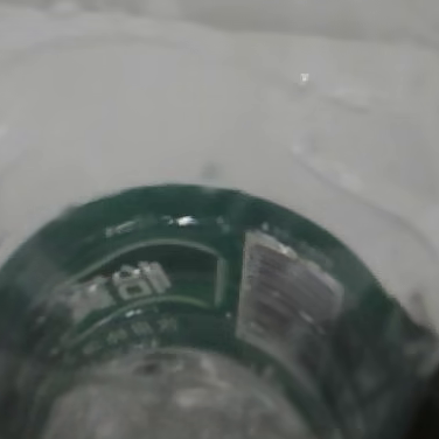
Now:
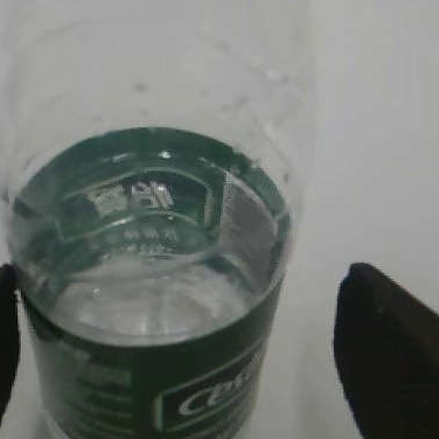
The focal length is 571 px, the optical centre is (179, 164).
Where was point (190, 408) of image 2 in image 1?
out of view
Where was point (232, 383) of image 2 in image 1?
moved
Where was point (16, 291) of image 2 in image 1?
on the gripper
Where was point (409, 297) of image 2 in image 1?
on the gripper
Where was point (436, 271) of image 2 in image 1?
out of view
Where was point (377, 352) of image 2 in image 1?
on the gripper
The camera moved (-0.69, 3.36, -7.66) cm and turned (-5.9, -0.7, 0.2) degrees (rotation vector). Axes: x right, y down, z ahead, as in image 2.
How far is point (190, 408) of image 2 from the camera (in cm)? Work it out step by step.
Match in image 1: out of view, so can't triangulate
Depth ≈ 11.6 cm
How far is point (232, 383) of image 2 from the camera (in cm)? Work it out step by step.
Match in image 1: it moved, so can't triangulate
Depth ≈ 11.8 cm
